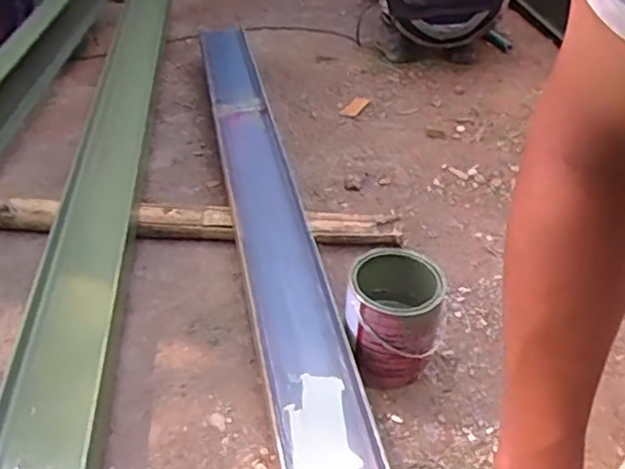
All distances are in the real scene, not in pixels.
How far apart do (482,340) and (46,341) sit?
80.5cm

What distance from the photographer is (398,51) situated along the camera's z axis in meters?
2.327

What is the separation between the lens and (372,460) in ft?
3.024

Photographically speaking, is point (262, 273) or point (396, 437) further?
point (262, 273)

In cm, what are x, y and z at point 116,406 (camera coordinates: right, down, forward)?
(-34.2, 30.0, 108.3)

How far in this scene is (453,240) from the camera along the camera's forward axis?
4.762 ft

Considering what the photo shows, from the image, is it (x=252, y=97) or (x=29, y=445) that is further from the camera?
(x=252, y=97)

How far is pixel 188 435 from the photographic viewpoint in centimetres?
103.7

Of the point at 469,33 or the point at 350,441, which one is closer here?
the point at 350,441

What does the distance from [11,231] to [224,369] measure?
2.261 feet

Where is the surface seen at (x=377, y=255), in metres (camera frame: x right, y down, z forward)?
(0.114, 0.037, 1.097)

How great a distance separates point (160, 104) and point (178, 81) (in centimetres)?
19.4

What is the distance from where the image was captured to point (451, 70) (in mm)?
2284

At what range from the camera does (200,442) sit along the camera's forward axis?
1.027 metres

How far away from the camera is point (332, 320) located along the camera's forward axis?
1115 mm

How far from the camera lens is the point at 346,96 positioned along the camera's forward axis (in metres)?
2.024

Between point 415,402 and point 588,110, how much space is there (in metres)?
0.834

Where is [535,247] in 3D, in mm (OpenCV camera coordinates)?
(132, 7, 367)

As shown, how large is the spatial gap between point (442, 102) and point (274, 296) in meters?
1.101

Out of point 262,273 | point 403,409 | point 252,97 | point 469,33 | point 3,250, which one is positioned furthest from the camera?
point 469,33

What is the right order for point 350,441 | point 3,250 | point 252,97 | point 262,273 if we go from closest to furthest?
1. point 350,441
2. point 262,273
3. point 3,250
4. point 252,97

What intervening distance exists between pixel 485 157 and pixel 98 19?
5.643 ft

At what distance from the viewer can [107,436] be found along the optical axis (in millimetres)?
1045
